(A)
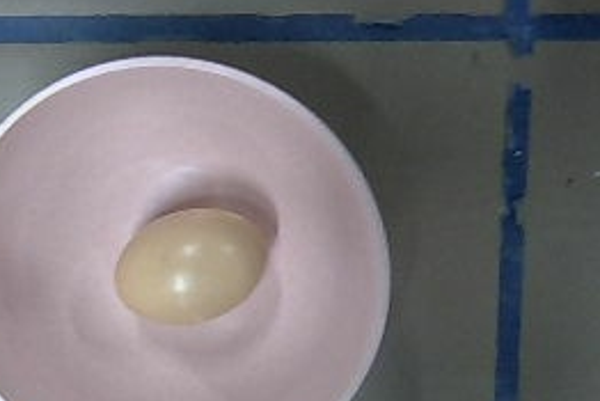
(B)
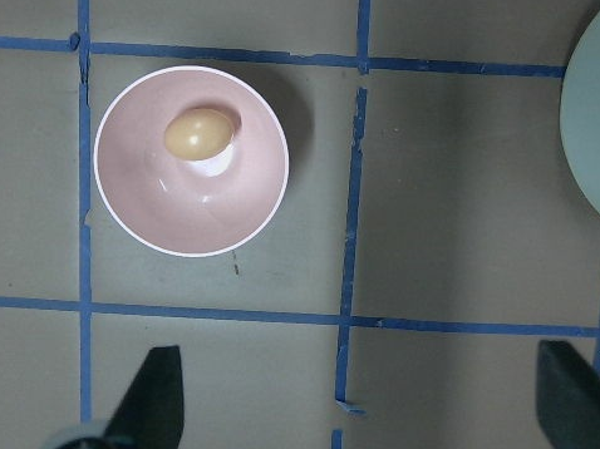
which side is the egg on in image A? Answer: Left.
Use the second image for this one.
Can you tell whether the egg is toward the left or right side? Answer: Left.
